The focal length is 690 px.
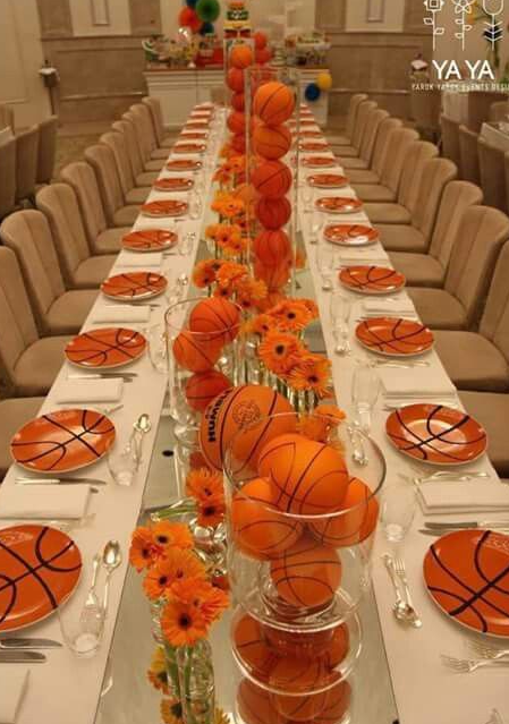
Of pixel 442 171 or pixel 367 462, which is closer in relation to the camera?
pixel 367 462

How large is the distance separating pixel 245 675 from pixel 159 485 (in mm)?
543

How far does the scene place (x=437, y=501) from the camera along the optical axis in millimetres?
1410

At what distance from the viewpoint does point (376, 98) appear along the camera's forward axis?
9.27 m

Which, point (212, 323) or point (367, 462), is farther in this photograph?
point (212, 323)

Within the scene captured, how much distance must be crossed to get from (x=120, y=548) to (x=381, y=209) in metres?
3.43

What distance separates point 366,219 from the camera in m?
3.28

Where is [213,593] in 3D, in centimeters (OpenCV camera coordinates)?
(-5, 28, 85)

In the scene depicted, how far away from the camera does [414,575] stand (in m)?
1.26

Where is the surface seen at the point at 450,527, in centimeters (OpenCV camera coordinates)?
(39, 33, 137)

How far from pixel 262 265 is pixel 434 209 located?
1783 millimetres

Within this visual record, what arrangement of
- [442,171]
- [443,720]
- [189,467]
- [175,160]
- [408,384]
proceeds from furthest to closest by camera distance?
[175,160] → [442,171] → [408,384] → [189,467] → [443,720]

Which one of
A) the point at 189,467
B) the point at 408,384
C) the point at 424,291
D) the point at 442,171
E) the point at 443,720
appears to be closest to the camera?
the point at 443,720

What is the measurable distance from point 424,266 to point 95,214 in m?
1.84

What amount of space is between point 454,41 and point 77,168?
680 centimetres

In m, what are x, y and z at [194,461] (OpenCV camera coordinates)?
(-0.13, 0.22, 1.50)

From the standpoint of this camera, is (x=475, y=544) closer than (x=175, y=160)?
Yes

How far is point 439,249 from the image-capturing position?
3.45 meters

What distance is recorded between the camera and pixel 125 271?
268 cm

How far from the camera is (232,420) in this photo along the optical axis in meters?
1.16

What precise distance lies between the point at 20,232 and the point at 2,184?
8.21 ft

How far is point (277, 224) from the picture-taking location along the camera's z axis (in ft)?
7.26

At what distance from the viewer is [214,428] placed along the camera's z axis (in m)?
1.19
